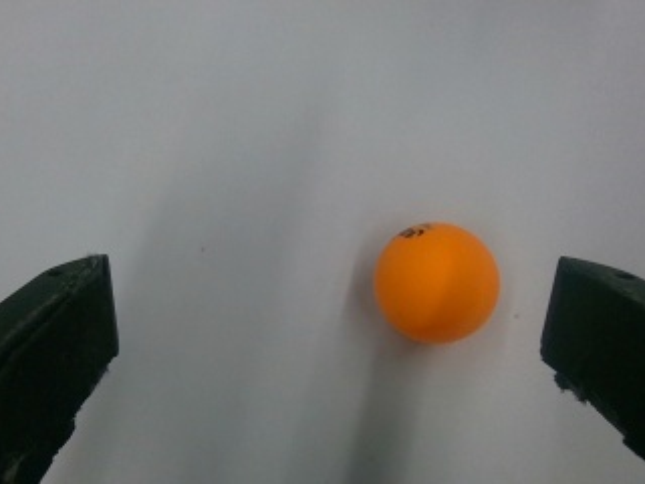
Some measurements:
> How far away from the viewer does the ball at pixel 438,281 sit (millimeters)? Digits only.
134
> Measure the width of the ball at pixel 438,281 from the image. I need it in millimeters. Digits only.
39
